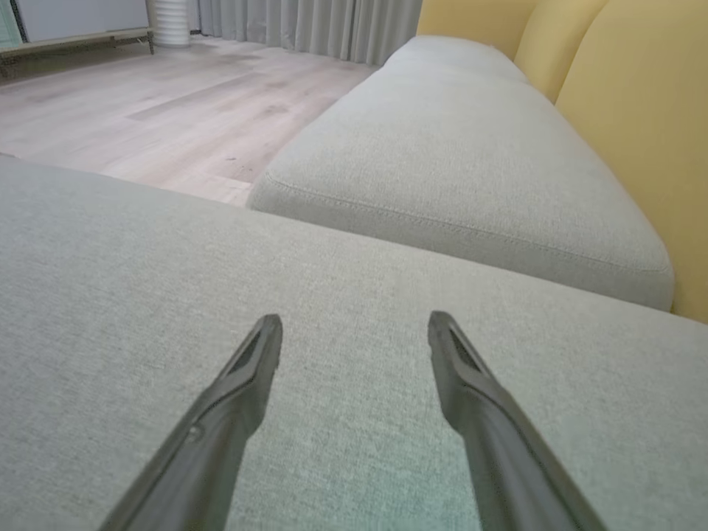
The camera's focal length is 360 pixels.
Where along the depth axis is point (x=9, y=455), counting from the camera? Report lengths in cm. 12.1 cm
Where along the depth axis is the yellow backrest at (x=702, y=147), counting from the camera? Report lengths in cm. 48.4 cm
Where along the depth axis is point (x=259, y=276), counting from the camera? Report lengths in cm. 22.5 cm
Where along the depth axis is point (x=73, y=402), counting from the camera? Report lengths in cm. 14.1 cm
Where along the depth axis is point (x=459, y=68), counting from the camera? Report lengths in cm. 118.9 cm
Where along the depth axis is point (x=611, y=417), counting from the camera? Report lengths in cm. 17.6 cm
